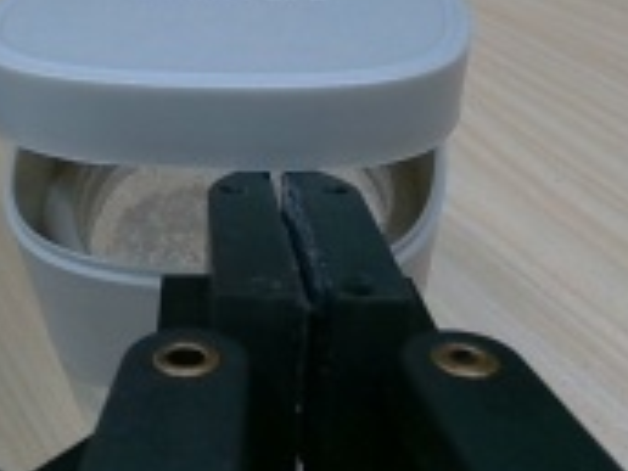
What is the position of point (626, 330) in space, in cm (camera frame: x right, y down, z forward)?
(8.7, 2.6, 24.0)

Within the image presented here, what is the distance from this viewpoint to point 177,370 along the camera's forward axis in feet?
0.228

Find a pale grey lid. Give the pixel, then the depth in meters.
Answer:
(220, 34), 0.125 meters

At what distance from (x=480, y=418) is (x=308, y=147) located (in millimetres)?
59

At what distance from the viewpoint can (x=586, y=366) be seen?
9.10 inches

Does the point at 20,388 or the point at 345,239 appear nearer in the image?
the point at 345,239

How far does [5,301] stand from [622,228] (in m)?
0.194

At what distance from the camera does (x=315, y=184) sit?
0.345ft

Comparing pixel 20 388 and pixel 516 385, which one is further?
pixel 20 388

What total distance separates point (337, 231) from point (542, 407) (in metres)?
0.030

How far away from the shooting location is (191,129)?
4.48 inches

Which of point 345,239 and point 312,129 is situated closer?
point 345,239

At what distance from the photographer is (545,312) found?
0.242 metres

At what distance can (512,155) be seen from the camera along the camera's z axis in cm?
28.4

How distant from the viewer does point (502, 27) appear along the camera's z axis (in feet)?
1.091

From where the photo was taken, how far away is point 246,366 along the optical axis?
2.79 inches

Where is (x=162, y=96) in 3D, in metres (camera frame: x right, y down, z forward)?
(-0.021, -0.020, 0.109)
